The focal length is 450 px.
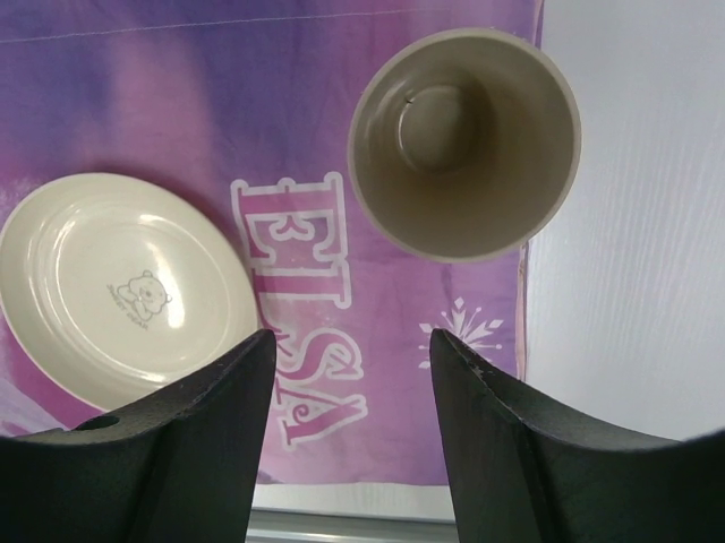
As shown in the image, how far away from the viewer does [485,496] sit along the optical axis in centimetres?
8.7

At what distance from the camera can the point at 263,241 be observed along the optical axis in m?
0.315

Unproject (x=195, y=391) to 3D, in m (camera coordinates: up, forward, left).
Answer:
(-0.024, 0.090, 0.034)

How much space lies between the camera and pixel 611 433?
6.7cm

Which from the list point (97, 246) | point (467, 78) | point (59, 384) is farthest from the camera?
point (59, 384)

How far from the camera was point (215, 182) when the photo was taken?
30.4 cm

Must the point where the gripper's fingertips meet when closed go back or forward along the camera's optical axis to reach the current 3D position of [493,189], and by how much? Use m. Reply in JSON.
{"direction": "forward", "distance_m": 0.080}

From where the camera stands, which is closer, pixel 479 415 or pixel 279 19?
pixel 479 415

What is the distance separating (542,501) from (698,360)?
1.153ft

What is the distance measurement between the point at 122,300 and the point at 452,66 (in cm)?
29.2

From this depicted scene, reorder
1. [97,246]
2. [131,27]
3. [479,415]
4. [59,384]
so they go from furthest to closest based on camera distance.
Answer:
[59,384], [97,246], [131,27], [479,415]

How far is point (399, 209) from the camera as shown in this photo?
8.38 inches

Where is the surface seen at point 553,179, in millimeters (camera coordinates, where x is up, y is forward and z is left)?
(39, 177, -76)

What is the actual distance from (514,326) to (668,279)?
109 mm

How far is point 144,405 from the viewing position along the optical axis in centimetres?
8.3

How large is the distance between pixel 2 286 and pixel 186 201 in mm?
165

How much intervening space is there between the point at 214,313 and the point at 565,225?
26.2 cm

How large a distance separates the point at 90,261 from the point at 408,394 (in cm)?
26.7

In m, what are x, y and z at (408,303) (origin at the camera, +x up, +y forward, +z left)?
(-0.021, 0.324, -0.033)

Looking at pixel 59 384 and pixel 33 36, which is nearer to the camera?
pixel 33 36

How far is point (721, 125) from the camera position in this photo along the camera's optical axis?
0.269 meters

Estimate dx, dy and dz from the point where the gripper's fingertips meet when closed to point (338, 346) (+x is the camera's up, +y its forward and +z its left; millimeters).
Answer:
(-35, 196, 15)

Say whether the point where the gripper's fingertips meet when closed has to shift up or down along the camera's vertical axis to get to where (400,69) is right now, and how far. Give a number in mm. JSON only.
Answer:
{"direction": "up", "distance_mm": 100}

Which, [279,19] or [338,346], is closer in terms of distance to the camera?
[279,19]

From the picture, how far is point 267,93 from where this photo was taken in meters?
0.283

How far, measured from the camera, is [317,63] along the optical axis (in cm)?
27.5

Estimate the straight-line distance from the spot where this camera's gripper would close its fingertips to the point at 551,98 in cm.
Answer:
11.6
